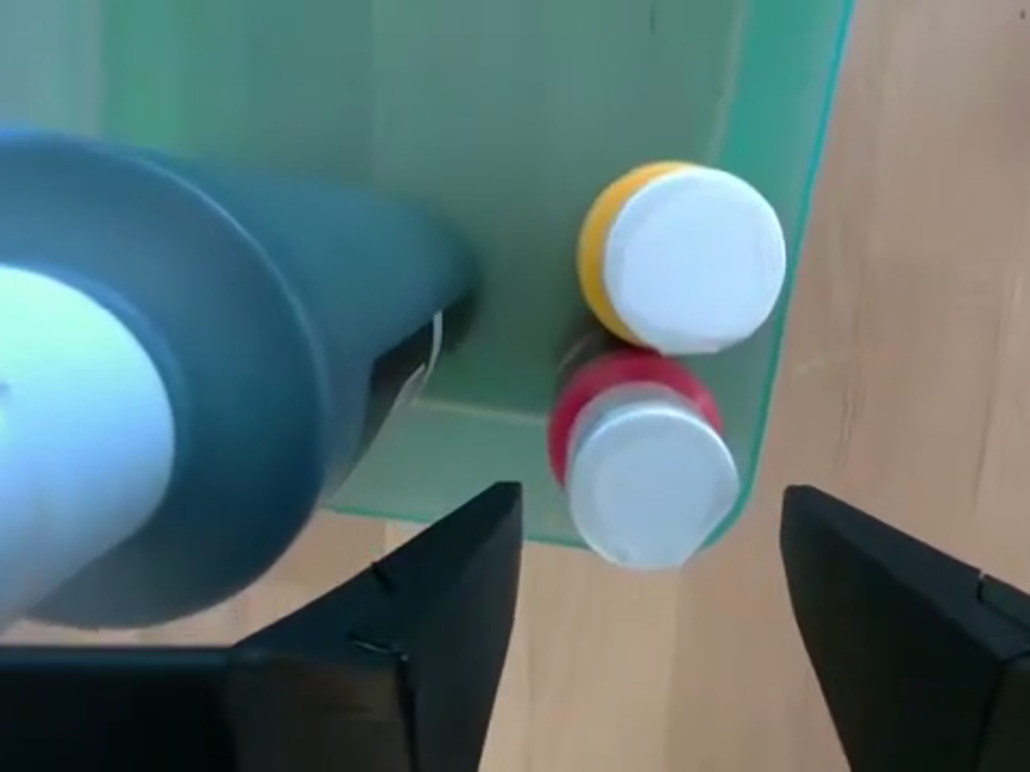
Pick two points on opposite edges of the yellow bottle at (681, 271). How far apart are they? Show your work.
Actual size ≈ 2.8 cm
Edges: (681, 161), (681, 354)
Size in the image = 354 − 161 = 193 px
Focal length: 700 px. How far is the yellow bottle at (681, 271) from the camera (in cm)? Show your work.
Depth = focal length × actual size ÷ size in the image = 700 × 2.8 ÷ 193 = 10.2 cm
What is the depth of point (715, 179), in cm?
9.9
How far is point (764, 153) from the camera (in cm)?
19.4
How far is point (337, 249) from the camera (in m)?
0.088
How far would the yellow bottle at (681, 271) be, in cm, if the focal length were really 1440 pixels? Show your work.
Depth = focal length × actual size ÷ size in the image = 1440 × 2.8 ÷ 193 = 20.9 cm
